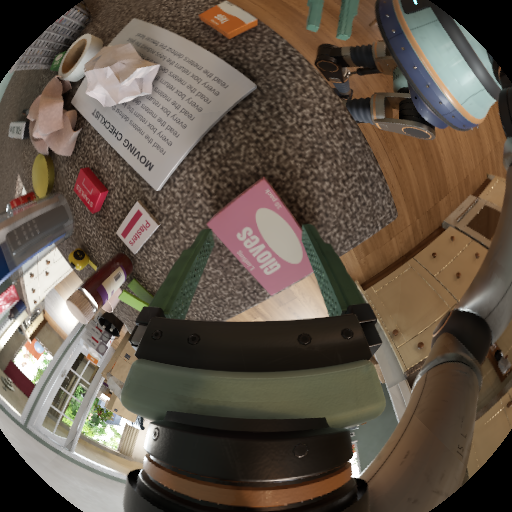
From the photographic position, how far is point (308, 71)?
15.3 centimetres

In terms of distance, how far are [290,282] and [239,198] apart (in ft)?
0.443

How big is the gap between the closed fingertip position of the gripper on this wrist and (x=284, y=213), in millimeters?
65

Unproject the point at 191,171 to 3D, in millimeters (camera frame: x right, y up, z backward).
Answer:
(-89, 117, -229)

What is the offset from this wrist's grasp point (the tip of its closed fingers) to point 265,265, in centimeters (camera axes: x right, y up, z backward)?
(1.2, -3.2, -8.1)

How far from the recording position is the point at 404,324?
83.8 centimetres

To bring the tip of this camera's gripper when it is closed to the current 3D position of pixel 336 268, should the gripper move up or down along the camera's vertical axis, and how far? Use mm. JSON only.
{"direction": "down", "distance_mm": 27}

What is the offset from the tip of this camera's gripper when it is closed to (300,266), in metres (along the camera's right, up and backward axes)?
(0.059, -0.034, -0.080)

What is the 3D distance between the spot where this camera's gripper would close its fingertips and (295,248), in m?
0.084

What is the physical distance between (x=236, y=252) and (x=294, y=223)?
8.3 cm

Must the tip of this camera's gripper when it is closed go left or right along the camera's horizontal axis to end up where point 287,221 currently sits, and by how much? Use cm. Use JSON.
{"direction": "right", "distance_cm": 3.7}

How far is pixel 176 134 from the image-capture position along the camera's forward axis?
0.635 feet

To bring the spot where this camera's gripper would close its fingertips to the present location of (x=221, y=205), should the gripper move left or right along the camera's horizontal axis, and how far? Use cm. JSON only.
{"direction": "left", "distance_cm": 4.9}

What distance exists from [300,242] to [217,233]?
4.14 inches

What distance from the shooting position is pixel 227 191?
0.242 meters

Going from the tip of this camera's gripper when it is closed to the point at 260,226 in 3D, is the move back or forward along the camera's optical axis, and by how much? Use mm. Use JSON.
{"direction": "forward", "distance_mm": 56}

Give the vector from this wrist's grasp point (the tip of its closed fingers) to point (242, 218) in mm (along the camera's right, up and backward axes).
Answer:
(-17, 25, -52)

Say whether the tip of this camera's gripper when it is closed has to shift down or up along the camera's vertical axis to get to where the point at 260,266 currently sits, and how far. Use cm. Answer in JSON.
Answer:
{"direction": "down", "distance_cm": 3.4}

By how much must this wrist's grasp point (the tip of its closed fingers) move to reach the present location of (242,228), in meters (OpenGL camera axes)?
(-0.018, 0.014, -0.058)

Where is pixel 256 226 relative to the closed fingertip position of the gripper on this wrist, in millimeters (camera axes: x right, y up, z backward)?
(0, 16, -56)
